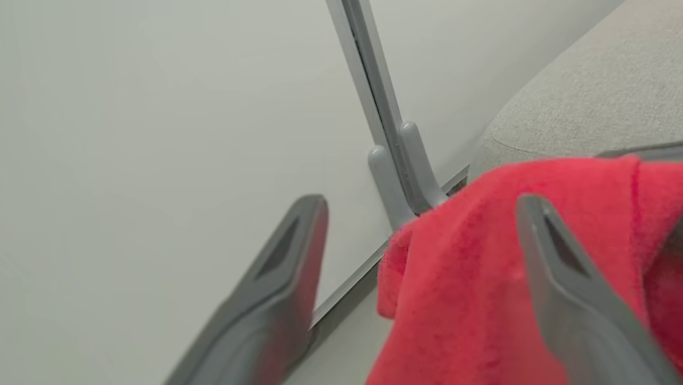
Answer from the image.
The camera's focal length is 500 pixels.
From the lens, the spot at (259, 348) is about 76 millimeters away.
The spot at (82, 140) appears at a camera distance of 528 millimeters.
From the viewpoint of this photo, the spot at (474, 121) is 934 millimeters away.
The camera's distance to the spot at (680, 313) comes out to 121 millimeters.
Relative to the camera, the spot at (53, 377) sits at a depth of 559 millimeters.
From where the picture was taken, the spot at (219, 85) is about 600 millimeters away.
